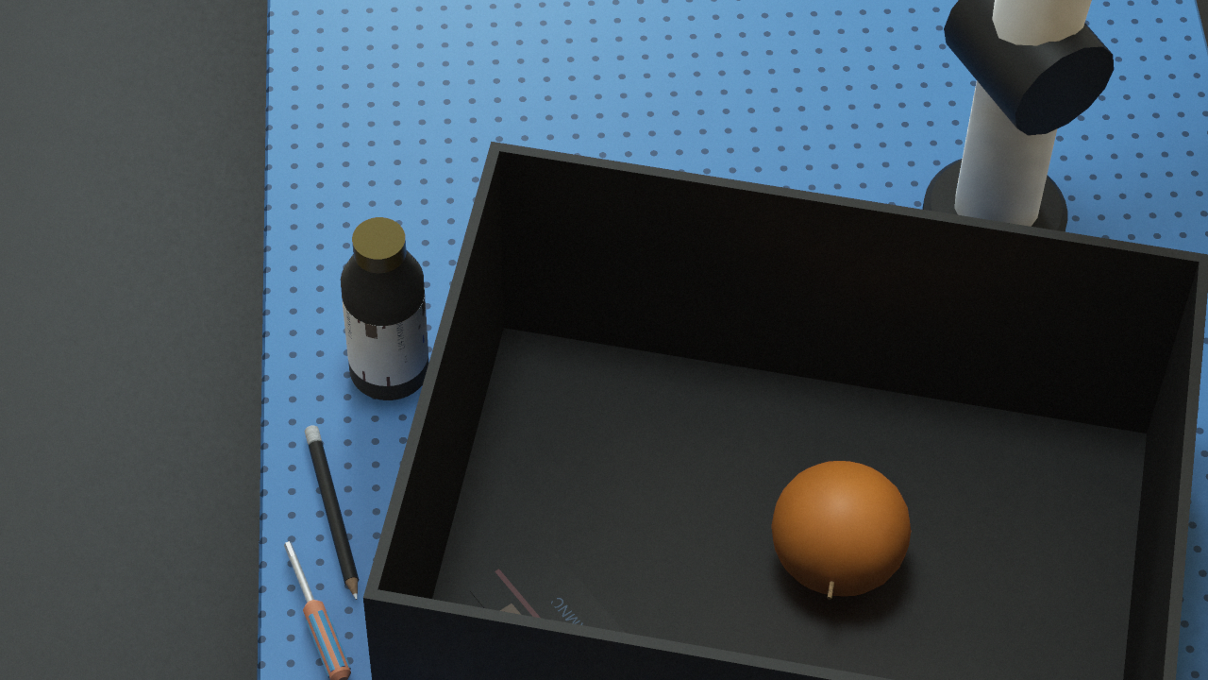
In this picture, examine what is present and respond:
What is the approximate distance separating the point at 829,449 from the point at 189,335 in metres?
0.992

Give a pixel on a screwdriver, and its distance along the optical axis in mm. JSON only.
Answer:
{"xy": [321, 626], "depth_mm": 1571}

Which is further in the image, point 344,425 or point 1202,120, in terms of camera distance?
point 1202,120

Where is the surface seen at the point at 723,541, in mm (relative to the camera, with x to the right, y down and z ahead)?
(68, 116, 1618)

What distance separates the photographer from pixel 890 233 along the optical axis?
61.49 inches

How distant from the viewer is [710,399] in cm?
167.6

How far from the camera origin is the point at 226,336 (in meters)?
2.510

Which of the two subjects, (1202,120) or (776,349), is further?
(1202,120)

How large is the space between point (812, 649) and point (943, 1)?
50.4cm

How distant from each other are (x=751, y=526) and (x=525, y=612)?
0.466 ft

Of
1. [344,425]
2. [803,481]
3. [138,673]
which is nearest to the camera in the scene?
[803,481]

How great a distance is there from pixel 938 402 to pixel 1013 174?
142 mm

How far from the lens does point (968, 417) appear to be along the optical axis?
1.671m

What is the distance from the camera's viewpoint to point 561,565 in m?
1.606

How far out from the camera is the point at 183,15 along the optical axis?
2733mm

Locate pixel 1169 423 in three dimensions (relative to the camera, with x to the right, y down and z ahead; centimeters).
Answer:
(31.0, 4.6, 154.5)

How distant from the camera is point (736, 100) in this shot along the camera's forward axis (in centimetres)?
181.6

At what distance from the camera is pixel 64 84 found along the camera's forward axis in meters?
2.680
